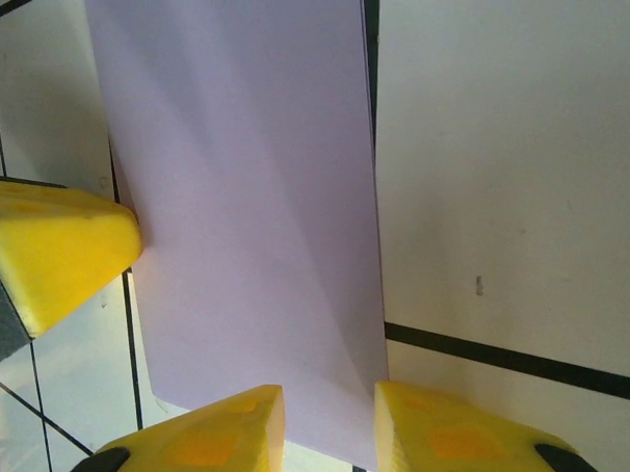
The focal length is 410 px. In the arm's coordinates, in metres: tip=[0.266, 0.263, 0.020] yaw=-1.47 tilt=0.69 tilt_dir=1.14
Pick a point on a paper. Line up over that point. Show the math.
Paper: pixel (245, 186)
Spot straight below the gripper: (349, 390)
Offset right in the image ≈ -0.029 m
Offset up in the image ≈ 0.050 m
Image right, in the arm's axes = (cos(yaw), sin(yaw)) = (cos(-1.47), sin(-1.47)) = (0.101, -0.995)
Image up, in the arm's axes = (-sin(yaw), cos(yaw)) = (0.995, 0.101)
Move = offset right × image right + offset up × image up = -0.029 × (0.101, -0.995) + 0.050 × (0.995, 0.101) = (0.047, 0.034) m
Goal = tip + move = (0.266, 0.263) + (0.047, 0.034) = (0.313, 0.297) m
Distance to move = √(0.047² + 0.034²) = 0.058 m
Lined up to begin with (within 0.02 m)? 0.058 ≥ 0.02, so no
